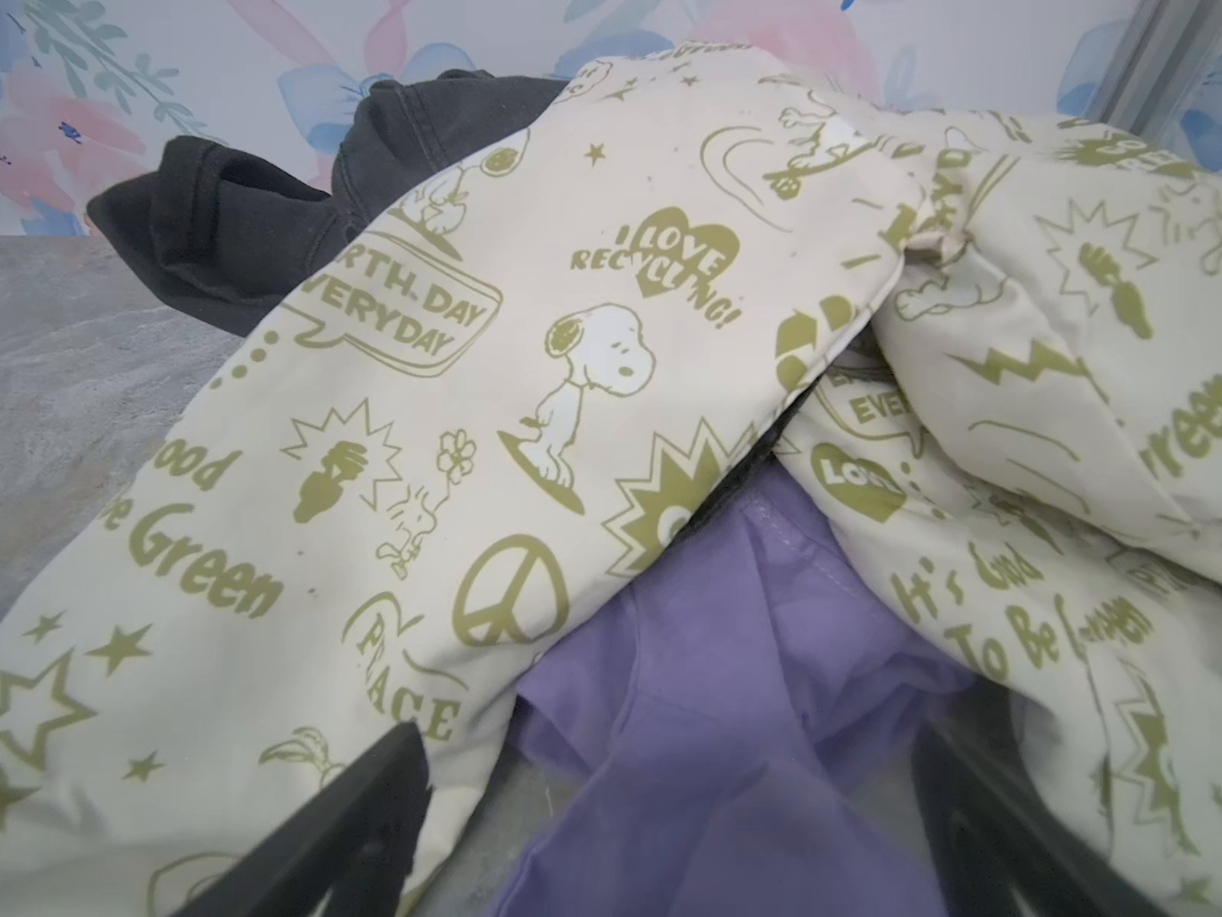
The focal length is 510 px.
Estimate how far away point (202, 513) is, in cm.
14.1
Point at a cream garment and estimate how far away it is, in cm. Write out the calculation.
Location: (463, 434)
Edge pixels: (230, 360), (559, 637)
Span in pixels = sqrt((559 - 230)^2 + (637 - 360)^2) = 430 px
True span ≈ 12.4 cm
Depth = focal length * true span / span in pixels = 510 * 12.4 / 430 = 14.7 cm
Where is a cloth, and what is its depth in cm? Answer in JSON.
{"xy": [743, 682], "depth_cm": 13.2}
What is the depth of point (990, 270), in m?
0.125
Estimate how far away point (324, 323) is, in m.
0.159
